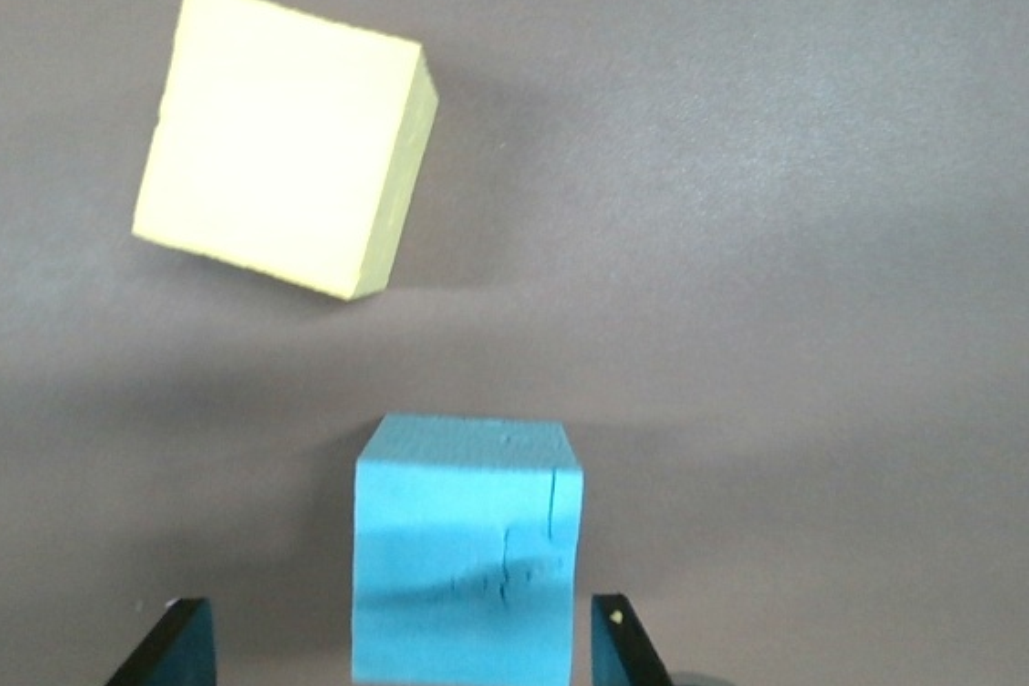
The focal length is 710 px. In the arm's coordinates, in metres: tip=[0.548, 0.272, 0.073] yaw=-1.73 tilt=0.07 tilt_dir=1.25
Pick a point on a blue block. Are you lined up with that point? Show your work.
Blue block: pixel (467, 551)
Spot straight below the gripper: (413, 572)
Error right in the picture ≈ 0.014 m
Error up in the picture ≈ 0.005 m
Picture right, in the arm's axes = (cos(yaw), sin(yaw)) = (cos(-1.73), sin(-1.73)) = (-0.159, -0.987)
Picture up, in the arm's axes = (-sin(yaw), cos(yaw)) = (0.987, -0.159)
Move = error right × picture right + error up × picture up = 0.014 × (-0.159, -0.987) + 0.005 × (0.987, -0.159) = (0.003, -0.015) m
Goal = tip + move = (0.548, 0.272) + (0.003, -0.015) = (0.551, 0.257) m
Distance to move = √(0.003² + (-0.015)²) = 0.015 m
Lined up (within 0.02 m)? 0.015 < 0.02, so yes
